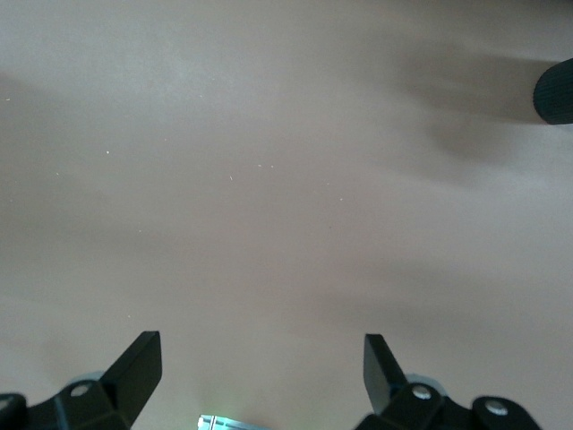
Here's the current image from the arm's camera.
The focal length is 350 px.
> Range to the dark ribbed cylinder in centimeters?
It's about 49.5 cm away.
